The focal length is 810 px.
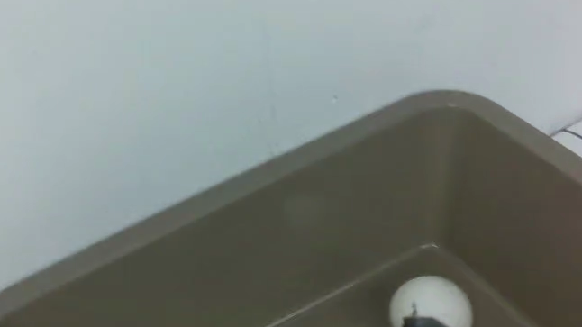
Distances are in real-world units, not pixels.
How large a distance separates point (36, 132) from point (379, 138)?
185 mm

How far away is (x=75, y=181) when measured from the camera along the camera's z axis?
331mm

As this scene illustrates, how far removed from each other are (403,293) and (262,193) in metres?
0.12

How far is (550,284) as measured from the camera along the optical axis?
0.46 m

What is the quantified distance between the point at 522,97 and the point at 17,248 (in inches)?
11.97

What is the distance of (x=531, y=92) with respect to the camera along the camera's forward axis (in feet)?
1.63

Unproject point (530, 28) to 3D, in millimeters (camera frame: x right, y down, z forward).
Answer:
(127, -73, 461)

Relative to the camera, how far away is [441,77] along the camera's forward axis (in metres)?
0.44

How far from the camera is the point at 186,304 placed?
392 mm

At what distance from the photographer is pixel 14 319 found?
339 mm

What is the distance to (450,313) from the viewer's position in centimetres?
43.8

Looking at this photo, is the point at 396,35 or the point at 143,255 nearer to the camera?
the point at 143,255

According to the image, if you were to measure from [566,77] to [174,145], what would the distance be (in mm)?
267

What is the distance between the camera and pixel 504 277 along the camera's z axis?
482 mm

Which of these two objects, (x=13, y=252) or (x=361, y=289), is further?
(x=361, y=289)

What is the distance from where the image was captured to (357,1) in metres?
0.37

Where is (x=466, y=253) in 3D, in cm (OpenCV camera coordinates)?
(10.2, 5.3, 49.8)

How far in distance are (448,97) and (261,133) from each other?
118 millimetres

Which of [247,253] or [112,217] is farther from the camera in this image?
[247,253]

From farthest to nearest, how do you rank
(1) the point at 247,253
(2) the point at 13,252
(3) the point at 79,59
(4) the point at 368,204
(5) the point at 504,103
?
(5) the point at 504,103, (4) the point at 368,204, (1) the point at 247,253, (2) the point at 13,252, (3) the point at 79,59

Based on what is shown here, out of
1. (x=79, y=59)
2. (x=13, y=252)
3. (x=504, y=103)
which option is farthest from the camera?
(x=504, y=103)

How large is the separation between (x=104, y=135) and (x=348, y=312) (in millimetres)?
196

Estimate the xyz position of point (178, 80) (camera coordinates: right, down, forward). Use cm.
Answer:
(-4.6, -3.5, 33.6)
